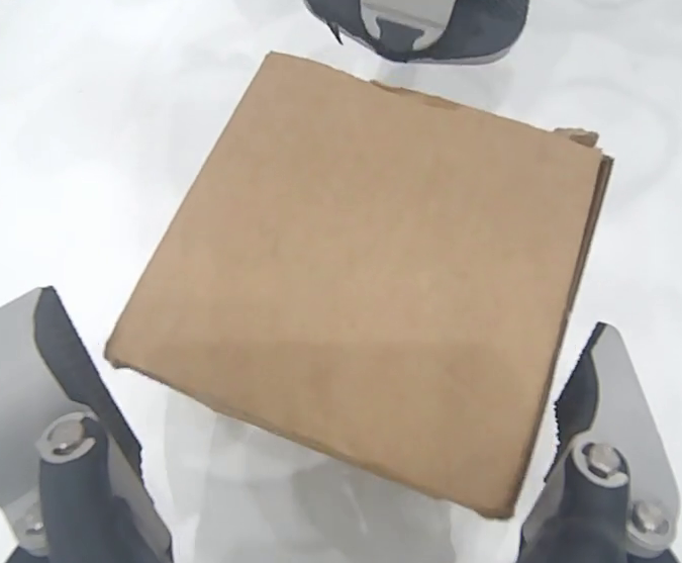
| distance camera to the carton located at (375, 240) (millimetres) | 100 |
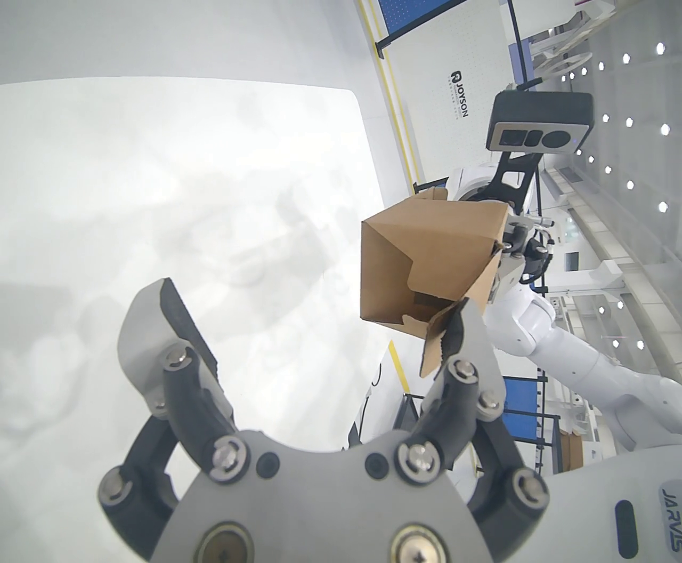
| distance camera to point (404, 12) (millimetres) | 2116 |
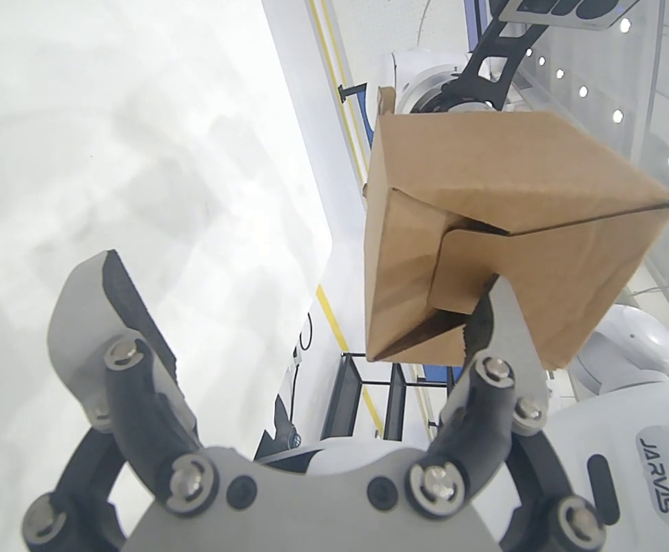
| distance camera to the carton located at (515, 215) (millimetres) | 98 |
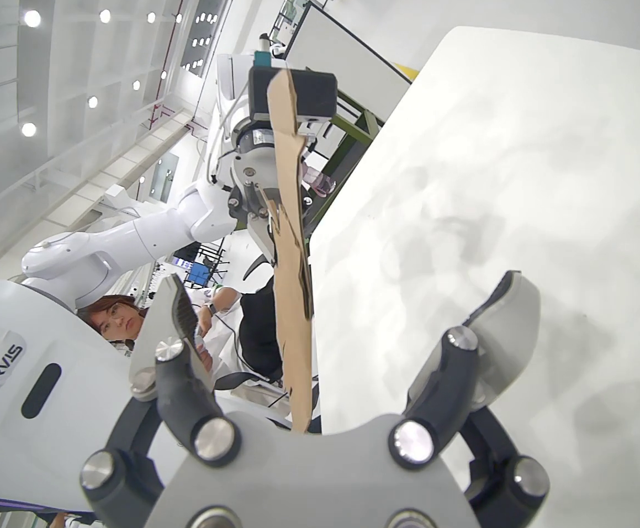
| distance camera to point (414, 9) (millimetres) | 1971 |
